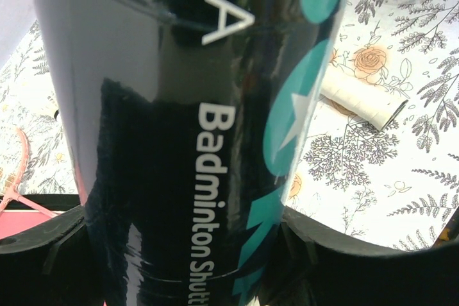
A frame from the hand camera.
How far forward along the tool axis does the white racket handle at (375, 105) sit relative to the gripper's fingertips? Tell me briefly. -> 10.1 cm.
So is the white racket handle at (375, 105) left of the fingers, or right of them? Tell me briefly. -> That's right.
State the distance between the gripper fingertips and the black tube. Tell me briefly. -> Looks like 10.4 cm.
